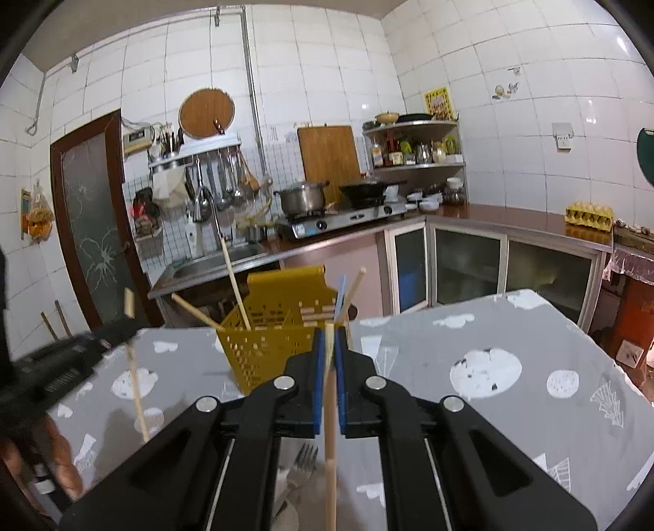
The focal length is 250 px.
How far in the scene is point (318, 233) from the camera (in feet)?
4.004

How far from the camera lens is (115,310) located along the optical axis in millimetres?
1279

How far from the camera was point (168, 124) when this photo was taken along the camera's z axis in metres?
1.154

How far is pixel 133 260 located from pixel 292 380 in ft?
5.672

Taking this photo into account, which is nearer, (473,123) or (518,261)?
(518,261)

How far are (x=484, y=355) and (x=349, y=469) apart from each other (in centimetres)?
25.0

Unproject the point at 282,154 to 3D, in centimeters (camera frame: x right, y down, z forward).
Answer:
(-30.3, -76.2, 154.5)

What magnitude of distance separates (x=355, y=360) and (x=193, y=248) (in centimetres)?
153.3

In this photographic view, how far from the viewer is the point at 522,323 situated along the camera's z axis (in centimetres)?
34.4

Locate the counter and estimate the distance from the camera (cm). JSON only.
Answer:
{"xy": [511, 347], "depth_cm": 30.3}

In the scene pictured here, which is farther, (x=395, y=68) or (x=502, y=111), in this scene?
(x=395, y=68)

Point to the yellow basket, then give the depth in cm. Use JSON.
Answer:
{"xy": [282, 343], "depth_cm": 26.7}

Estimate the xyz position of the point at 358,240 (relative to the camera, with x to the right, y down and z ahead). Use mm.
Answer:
(162, -148, 1324)

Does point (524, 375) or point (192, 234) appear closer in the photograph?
point (524, 375)

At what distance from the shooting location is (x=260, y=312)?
34.0 centimetres

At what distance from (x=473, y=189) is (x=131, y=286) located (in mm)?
2525

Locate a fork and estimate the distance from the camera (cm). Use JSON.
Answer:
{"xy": [305, 460], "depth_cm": 21.7}

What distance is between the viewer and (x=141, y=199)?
1.155 m

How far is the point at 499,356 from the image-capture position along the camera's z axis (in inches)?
11.69

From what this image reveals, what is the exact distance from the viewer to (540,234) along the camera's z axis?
79.1cm
